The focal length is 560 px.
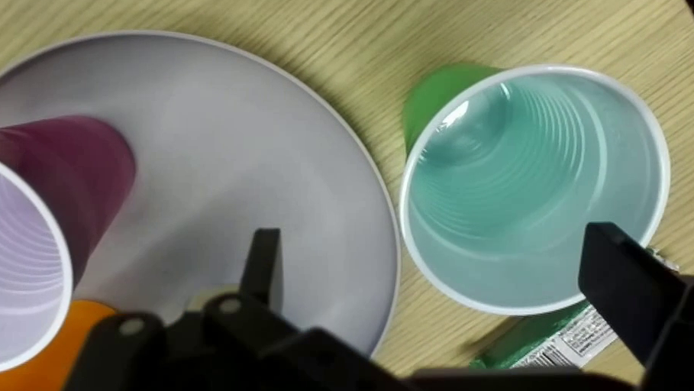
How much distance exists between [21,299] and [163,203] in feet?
0.330

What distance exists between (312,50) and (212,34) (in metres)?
0.052

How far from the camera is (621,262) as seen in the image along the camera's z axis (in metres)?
0.141

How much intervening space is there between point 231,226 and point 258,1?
0.411 feet

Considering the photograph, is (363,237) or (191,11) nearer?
(191,11)

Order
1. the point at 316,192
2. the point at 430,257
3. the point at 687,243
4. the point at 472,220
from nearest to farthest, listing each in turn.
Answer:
the point at 430,257, the point at 472,220, the point at 316,192, the point at 687,243

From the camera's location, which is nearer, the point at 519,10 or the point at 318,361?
the point at 318,361

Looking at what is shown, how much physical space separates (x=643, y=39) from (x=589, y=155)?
11.3 cm

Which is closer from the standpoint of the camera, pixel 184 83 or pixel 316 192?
pixel 184 83

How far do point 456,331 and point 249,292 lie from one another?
0.262m

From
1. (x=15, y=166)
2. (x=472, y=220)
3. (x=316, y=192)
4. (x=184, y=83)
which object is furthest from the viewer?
(x=316, y=192)

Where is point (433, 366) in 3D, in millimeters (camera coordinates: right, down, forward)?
(56, 112, 370)

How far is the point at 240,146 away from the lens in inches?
12.06

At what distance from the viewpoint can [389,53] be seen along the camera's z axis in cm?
29.6

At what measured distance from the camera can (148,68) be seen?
0.288 metres

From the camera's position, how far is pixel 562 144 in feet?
0.829

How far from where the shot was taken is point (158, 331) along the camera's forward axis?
0.351 ft

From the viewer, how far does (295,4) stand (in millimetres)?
284

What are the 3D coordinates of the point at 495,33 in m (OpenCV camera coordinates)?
(0.078, -0.085, 0.298)

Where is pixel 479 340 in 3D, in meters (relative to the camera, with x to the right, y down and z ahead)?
(0.085, 0.093, 0.364)

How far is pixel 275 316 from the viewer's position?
0.368 feet

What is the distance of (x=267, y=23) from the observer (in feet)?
0.938

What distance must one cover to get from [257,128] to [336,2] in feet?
0.255
